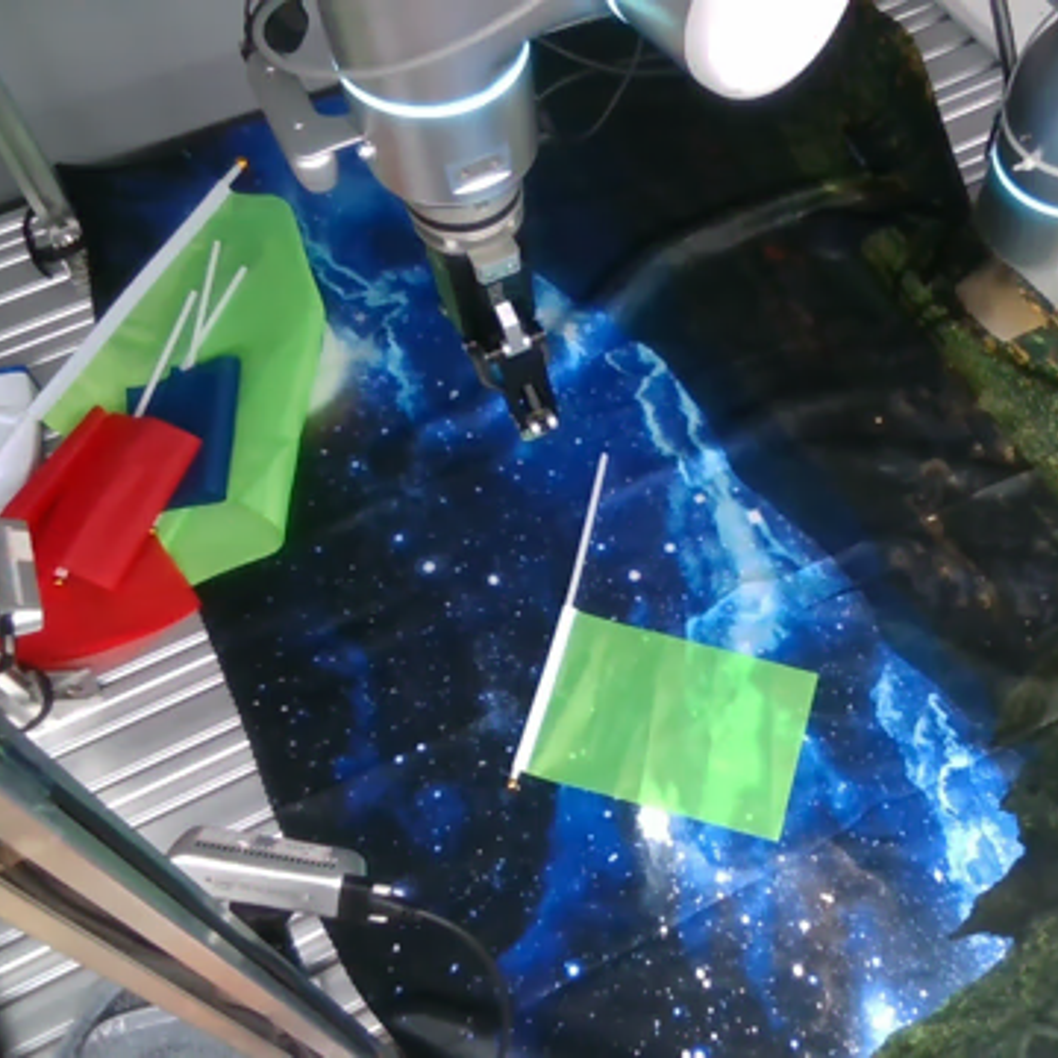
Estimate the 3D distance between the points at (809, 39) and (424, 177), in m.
0.217
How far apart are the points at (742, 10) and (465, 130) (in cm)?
16.9
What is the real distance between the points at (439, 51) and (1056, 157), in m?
0.551
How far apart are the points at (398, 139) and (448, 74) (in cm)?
5.9
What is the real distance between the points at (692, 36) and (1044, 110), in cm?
46.8
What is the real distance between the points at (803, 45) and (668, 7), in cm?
6.8
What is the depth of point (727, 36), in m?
0.613
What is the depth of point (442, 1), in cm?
61.8
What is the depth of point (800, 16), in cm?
62.6
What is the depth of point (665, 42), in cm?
64.3
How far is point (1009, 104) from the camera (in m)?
1.050
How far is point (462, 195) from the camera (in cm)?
73.1
